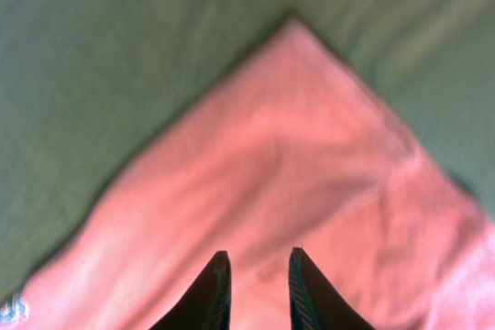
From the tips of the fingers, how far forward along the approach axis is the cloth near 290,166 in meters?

0.129

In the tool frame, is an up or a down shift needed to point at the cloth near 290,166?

down

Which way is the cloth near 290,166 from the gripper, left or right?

right

